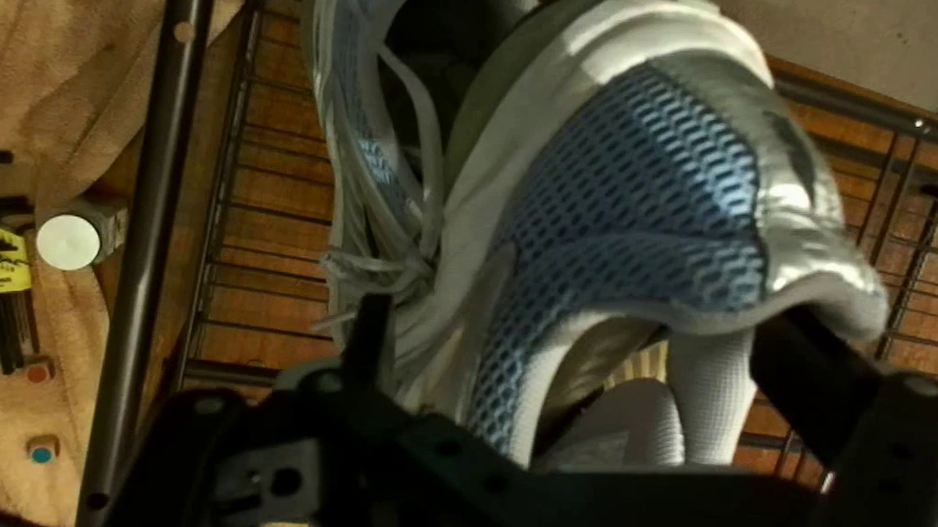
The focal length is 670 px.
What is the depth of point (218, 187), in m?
0.60
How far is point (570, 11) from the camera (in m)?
0.17
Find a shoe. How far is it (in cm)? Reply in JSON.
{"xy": [645, 229], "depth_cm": 13.6}
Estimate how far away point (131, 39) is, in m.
0.56
